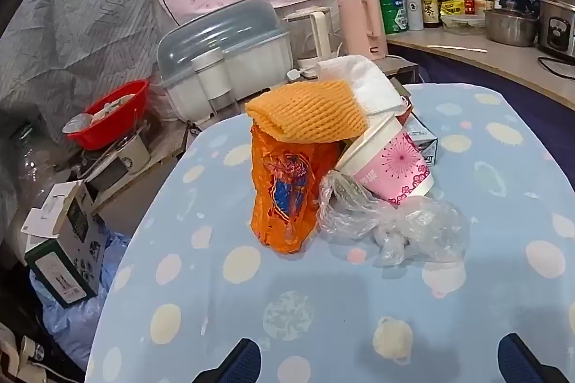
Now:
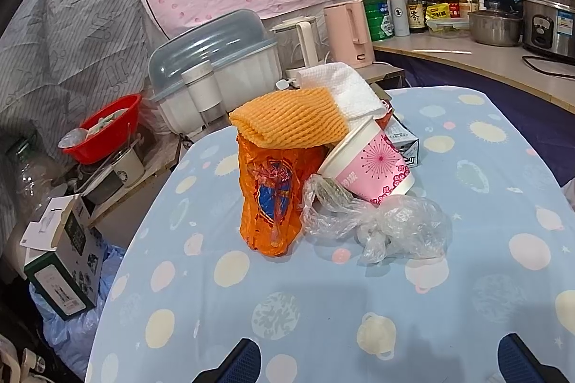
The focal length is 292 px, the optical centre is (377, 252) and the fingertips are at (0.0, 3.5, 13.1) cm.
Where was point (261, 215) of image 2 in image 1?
[276, 211]
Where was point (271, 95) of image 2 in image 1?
[290, 86]
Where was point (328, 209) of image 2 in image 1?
[346, 207]
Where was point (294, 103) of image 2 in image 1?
[314, 96]
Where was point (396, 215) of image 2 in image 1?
[418, 218]
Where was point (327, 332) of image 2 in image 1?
[341, 334]
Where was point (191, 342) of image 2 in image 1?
[198, 339]
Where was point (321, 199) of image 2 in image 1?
[339, 197]
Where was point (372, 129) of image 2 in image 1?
[393, 127]
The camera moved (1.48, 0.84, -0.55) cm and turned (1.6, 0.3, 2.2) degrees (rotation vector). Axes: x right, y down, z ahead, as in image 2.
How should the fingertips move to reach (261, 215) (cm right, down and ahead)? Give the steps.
In image 1: (276, 211)
Lens distortion: too large to triangulate
Estimated depth ≈ 26.5 cm
Right of the camera ≈ -11.1 cm
Down from the camera ≈ -3.6 cm
From the fingertips = (right, down, depth) − fingertips = (-11.1, -3.6, 26.5) − (0.0, 3.5, 13.1) = (-11.1, -7.1, 13.4) cm
Between the fingers? no
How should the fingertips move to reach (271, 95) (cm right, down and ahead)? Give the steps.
In image 1: (290, 86)
Lens distortion: too large to triangulate
Estimated depth ≈ 24.5 cm
Right of the camera ≈ -10.4 cm
Down from the camera ≈ -15.6 cm
From the fingertips = (right, down, depth) − fingertips = (-10.4, -15.6, 24.5) − (0.0, 3.5, 13.1) = (-10.4, -19.1, 11.4) cm
Between the fingers? no
